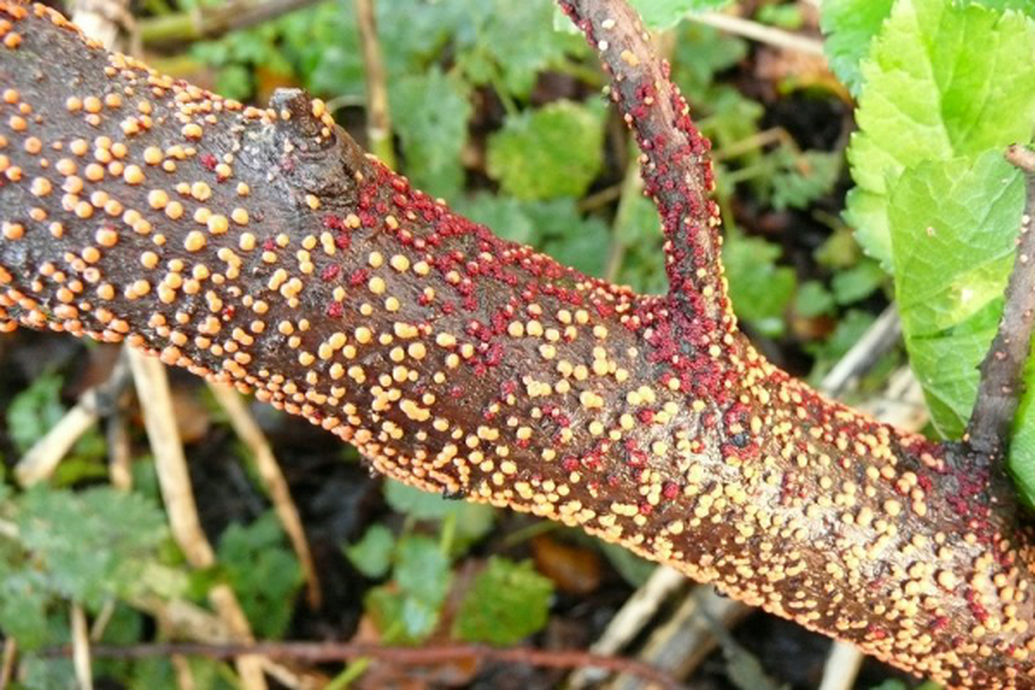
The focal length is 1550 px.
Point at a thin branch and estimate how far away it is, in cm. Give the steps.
Pixel: (271, 482)
Endpoints: (223, 383), (318, 608)
Size in the image = √((318 − 223)² + (608 − 383)²) = 244 px
Physical size ≈ 3.3 cm
Distance = focal length × physical size ÷ size in the image = 1550 × 3.3 ÷ 244 = 21.0 cm
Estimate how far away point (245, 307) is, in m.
0.132
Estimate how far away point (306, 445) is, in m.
0.224
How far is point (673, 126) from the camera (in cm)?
13.9
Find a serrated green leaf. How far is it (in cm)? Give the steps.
Pixel: (954, 273)
Endpoints: (940, 432), (961, 159)
Size in the image = √((961 − 940)² + (432 − 159)²) = 274 px
Physical size ≈ 2.7 cm
Distance = focal length × physical size ÷ size in the image = 1550 × 2.7 ÷ 274 = 15.3 cm
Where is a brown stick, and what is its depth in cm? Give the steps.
Pixel: (1009, 335)
Endpoints: (992, 463), (1034, 152)
Size in the image = √((1034 − 992)² + (463 − 152)²) = 314 px
Physical size ≈ 3.0 cm
Distance = focal length × physical size ÷ size in the image = 1550 × 3.0 ÷ 314 = 14.8 cm
